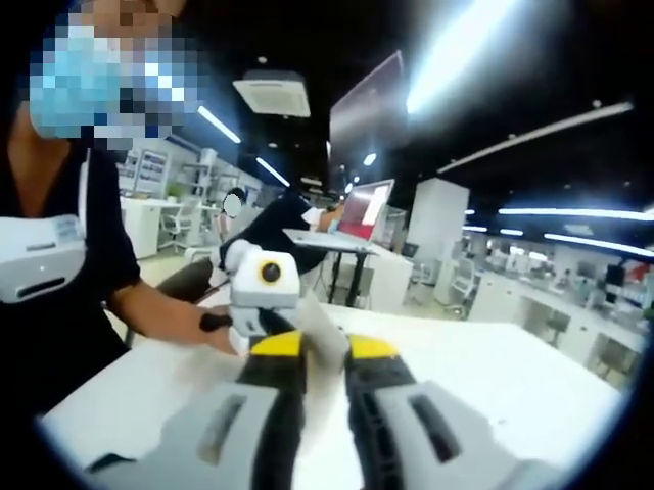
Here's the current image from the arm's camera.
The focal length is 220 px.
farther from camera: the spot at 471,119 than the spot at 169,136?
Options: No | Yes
No

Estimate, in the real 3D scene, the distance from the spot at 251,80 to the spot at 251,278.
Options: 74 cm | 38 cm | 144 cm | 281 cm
281 cm

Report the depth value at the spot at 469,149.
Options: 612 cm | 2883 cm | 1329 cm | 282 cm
282 cm

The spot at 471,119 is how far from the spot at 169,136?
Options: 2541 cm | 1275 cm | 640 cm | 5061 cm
640 cm

